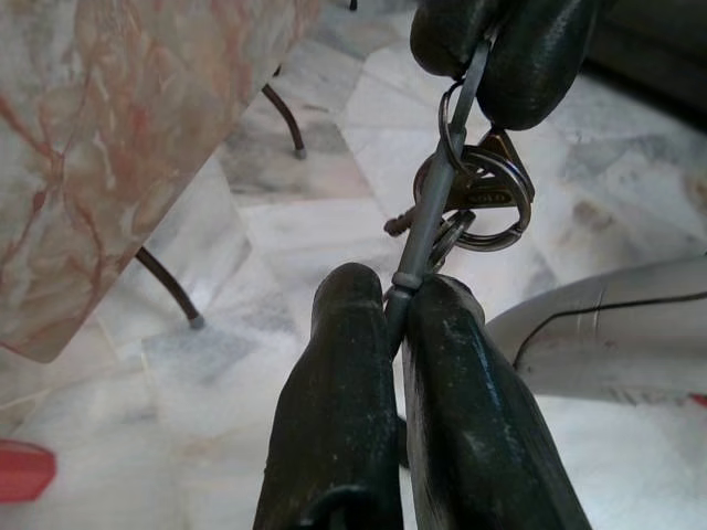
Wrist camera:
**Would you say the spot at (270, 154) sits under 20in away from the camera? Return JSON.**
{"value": false}

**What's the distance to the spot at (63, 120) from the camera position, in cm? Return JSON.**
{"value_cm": 42.2}

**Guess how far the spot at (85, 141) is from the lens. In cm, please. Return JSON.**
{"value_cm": 45.8}

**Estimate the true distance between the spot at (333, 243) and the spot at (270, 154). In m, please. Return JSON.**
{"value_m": 0.276}

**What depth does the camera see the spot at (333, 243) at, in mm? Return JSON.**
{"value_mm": 963}

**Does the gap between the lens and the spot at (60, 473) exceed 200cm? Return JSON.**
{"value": false}

